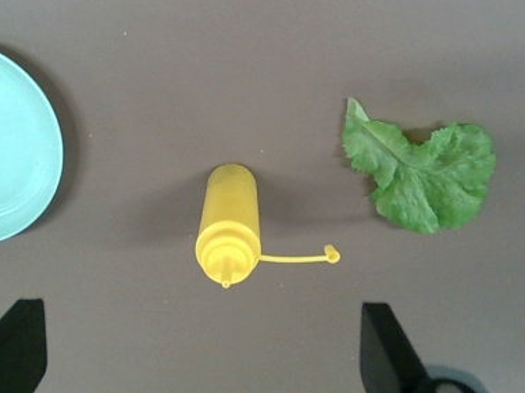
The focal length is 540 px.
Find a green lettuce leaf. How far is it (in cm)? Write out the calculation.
Location: (429, 182)
Opposite edges: (348, 158), (486, 186)
Apparent size = sqrt((486 - 348)**2 + (186 - 158)**2) = 141 px
Physical size ~ 14.0 cm
Depth = focal length * physical size / apparent size = 540 * 14.0 / 141 = 53.6 cm
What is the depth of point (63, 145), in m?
0.512
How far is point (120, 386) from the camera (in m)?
0.582
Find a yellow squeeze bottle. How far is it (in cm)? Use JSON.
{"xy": [229, 238], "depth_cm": 38.0}
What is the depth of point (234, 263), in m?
0.376
